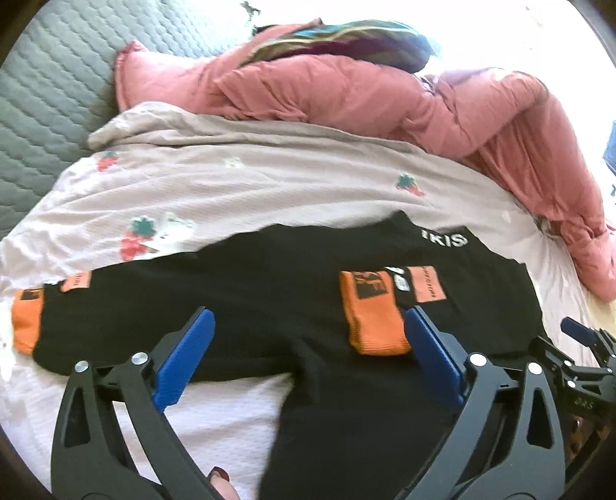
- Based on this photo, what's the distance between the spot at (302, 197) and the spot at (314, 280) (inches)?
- approximately 5.4in
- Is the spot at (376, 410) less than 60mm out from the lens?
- no
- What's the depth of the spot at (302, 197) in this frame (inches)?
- approximately 12.5in
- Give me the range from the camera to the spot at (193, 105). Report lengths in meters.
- approximately 0.426m
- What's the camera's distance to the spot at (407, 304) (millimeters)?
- approximately 218mm
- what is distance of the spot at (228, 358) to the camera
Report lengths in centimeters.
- approximately 15.7cm
